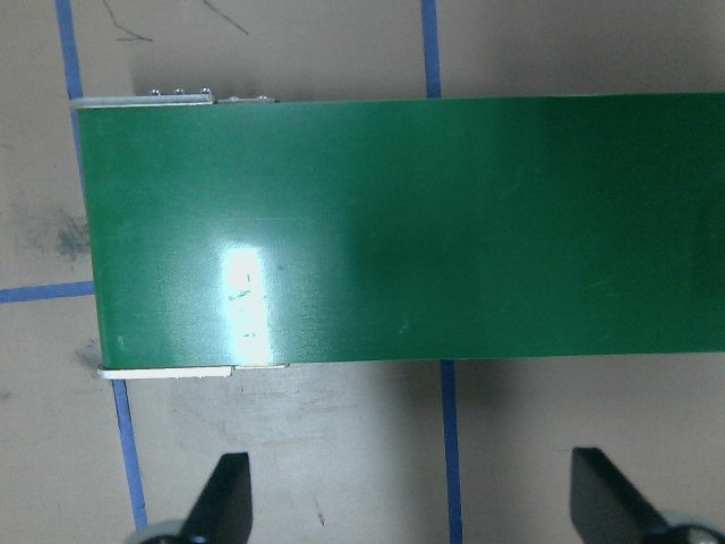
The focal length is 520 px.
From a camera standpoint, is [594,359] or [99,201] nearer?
[99,201]

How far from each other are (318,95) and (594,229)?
0.200 meters

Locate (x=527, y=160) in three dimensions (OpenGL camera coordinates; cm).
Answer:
(9.4, 6.5, -30.8)

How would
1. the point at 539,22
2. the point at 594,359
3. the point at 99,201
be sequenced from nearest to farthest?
the point at 99,201 < the point at 539,22 < the point at 594,359

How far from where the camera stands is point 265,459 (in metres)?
0.399

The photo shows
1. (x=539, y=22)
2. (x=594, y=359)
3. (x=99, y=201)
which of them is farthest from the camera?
(x=594, y=359)

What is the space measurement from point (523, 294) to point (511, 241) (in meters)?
0.033

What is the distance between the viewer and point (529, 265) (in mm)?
315

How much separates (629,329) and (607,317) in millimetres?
15

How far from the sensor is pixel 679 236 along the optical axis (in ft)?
1.035

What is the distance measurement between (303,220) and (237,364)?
0.096m

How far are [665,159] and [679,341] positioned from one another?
11.1 centimetres

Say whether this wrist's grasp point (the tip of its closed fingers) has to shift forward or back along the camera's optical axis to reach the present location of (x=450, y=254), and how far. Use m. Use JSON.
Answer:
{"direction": "forward", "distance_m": 0.153}

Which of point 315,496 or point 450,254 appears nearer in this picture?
point 450,254

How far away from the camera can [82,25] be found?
35.4 cm

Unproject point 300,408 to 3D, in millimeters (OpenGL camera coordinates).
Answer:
(-50, -103, -394)

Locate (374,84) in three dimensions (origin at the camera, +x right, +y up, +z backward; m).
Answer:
(0.005, 0.129, -0.361)

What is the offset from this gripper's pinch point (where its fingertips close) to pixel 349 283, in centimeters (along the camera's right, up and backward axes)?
(-2.3, 5.1, -15.4)

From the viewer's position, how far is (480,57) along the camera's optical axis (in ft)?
1.178

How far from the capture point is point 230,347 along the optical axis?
0.316 meters

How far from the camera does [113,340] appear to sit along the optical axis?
0.314 meters

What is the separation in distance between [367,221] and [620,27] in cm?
22.5

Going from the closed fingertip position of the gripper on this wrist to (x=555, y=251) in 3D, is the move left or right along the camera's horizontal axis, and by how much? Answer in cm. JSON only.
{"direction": "right", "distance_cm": 10.1}

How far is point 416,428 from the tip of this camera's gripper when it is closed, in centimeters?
24.5

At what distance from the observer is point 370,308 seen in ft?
1.037

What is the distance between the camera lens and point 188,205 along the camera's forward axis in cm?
30.7

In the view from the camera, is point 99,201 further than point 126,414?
No
